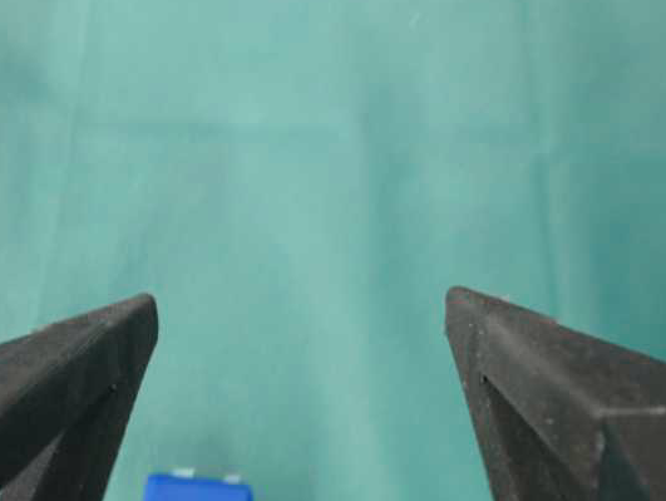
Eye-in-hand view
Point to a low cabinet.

not visible

Find the depth of pixel (420, 284).

40.5 cm

Is a teal-green cloth in the frame? Write 1 for yes and 0 for no.

1

